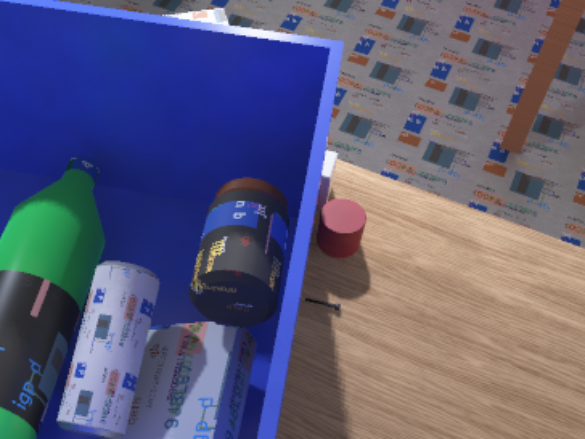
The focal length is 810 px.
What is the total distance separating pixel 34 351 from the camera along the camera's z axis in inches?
24.17

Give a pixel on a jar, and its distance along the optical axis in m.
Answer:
[241,254], 0.608 m

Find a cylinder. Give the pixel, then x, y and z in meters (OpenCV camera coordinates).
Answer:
(341, 227), at (0.045, 0.008, 0.763)

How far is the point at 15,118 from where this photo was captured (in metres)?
0.758

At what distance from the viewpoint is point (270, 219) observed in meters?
0.645

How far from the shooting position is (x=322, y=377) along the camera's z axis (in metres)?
0.709
